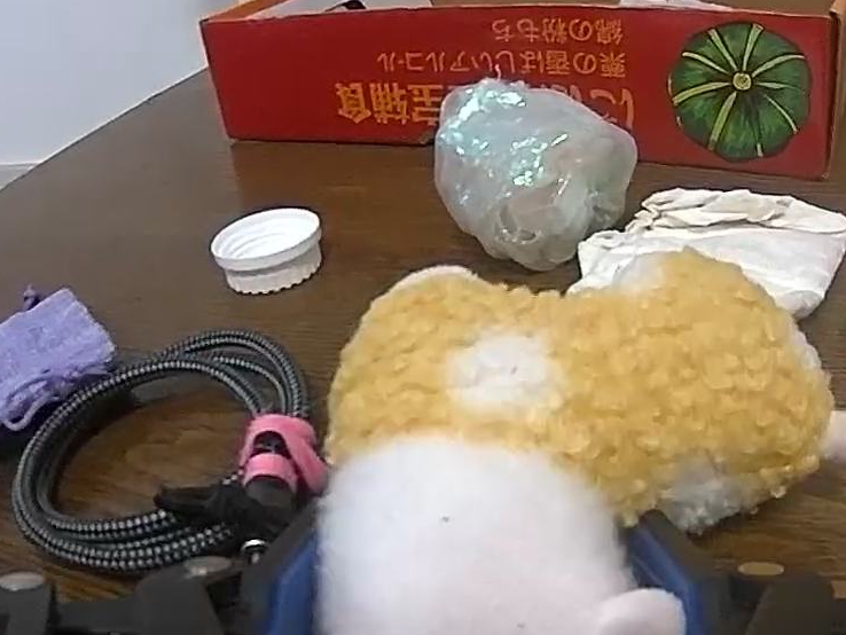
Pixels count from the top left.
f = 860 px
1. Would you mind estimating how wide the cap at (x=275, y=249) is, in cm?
roughly 3.7 cm
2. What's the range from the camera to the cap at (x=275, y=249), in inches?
roughly 11.5 in
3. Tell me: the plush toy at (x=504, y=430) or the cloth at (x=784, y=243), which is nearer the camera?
the plush toy
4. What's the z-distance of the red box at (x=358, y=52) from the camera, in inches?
roughly 15.2 in
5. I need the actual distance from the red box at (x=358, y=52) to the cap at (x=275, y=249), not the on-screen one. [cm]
roughly 14.1 cm
